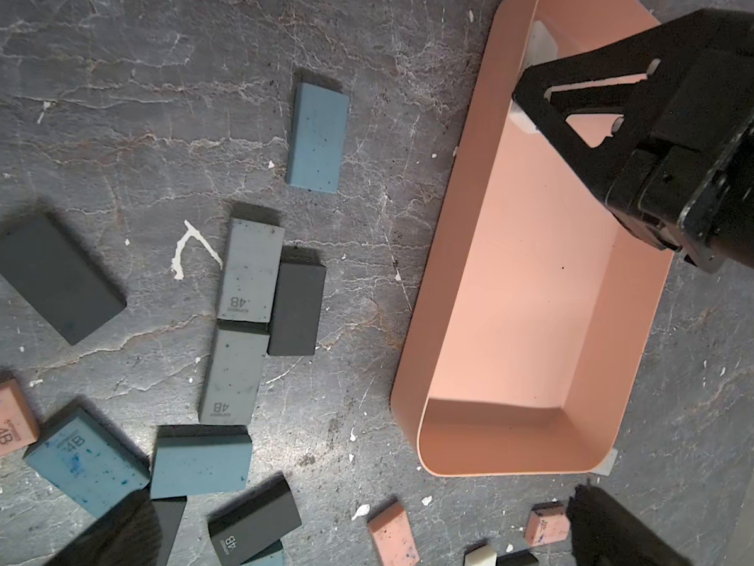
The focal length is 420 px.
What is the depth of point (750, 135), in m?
0.128
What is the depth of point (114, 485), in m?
0.185
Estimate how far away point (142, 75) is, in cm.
17.1
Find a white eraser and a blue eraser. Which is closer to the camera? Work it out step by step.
White eraser: pixel (482, 558), depth ≈ 31.5 cm
Blue eraser: pixel (319, 111), depth ≈ 19.7 cm
Comparison: 19.7 < 31.5
Closer to the camera: blue eraser
